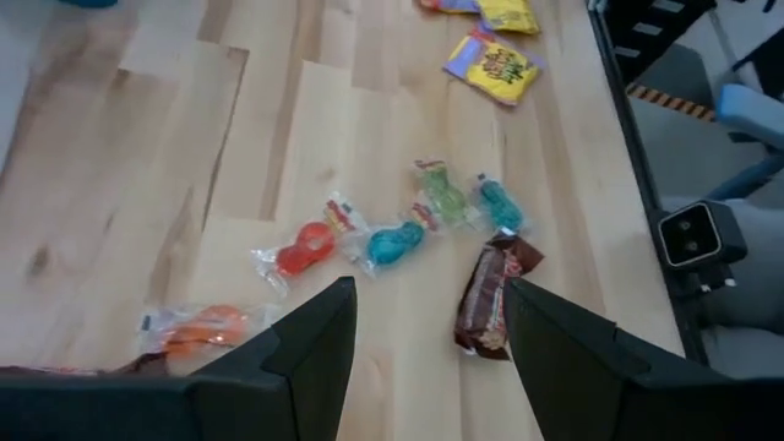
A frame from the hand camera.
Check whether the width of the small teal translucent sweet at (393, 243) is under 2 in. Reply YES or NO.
YES
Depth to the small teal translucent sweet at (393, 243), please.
277 mm
